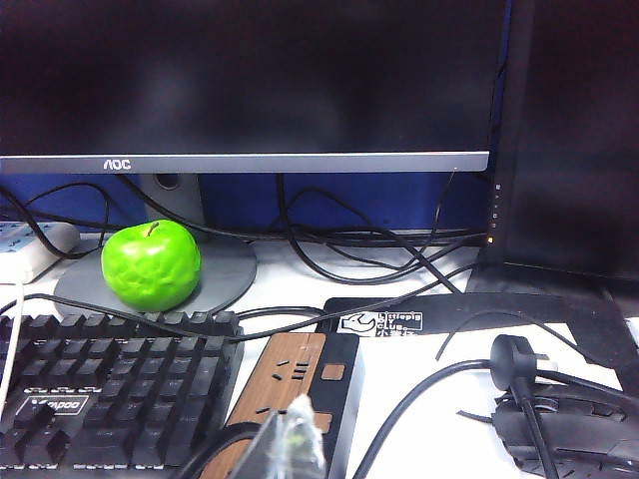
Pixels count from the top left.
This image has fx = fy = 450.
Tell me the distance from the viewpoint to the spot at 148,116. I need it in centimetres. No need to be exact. Looks like 37 centimetres.
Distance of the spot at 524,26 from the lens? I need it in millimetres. Approximately 325 millimetres.
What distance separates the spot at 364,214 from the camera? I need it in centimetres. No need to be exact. 57 centimetres.
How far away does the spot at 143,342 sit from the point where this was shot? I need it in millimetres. I'd say 326 millimetres.
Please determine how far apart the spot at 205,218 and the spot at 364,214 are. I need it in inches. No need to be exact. Roughly 8 inches in a straight line.
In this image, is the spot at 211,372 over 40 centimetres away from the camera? nope
